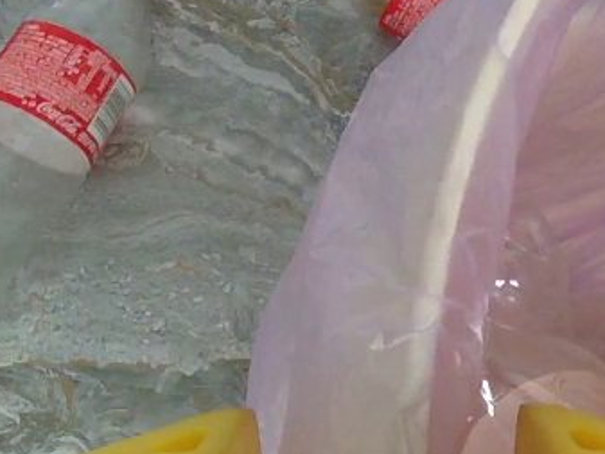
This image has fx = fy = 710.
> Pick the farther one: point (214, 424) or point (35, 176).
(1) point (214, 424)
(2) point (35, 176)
(2) point (35, 176)
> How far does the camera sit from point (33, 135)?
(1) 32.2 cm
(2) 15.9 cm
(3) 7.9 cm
(1) 32.2 cm
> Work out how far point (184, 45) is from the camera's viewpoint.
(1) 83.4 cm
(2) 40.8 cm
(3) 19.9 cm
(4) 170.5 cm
(2) 40.8 cm
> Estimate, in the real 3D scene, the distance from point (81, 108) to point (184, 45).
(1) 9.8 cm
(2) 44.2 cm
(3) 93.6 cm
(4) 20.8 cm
(1) 9.8 cm
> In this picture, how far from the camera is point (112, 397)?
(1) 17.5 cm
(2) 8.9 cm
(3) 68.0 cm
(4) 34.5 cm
(4) 34.5 cm
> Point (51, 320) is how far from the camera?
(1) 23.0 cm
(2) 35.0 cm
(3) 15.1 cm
(2) 35.0 cm
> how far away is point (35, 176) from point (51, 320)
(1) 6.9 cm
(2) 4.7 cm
(1) 6.9 cm
